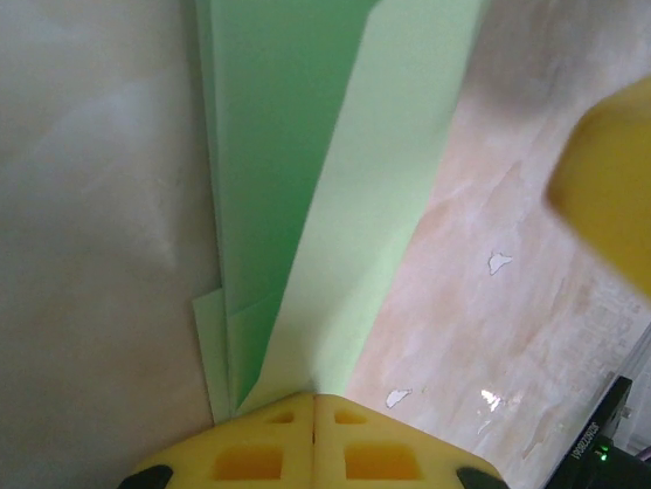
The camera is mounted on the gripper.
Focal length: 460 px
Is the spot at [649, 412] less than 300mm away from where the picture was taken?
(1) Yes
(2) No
(2) No
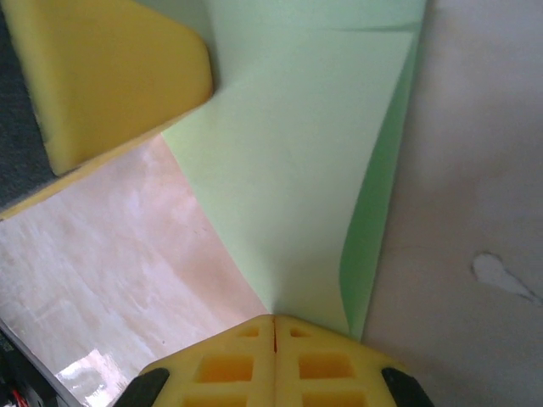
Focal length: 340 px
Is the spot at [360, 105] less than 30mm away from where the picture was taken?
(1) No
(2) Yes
(1) No
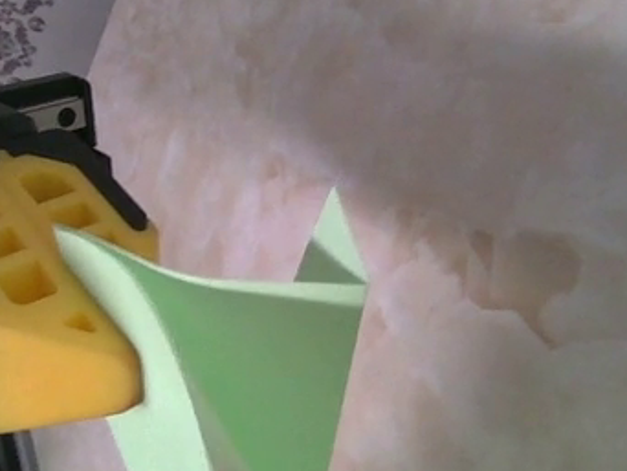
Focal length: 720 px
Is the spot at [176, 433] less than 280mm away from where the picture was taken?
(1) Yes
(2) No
(1) Yes
